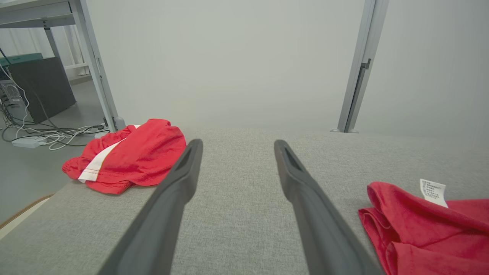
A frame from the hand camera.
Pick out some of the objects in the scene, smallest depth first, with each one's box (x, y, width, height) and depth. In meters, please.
- red cloth: [62, 119, 124, 75], 0.299 m
- black computer case: [8, 57, 68, 66], 1.379 m

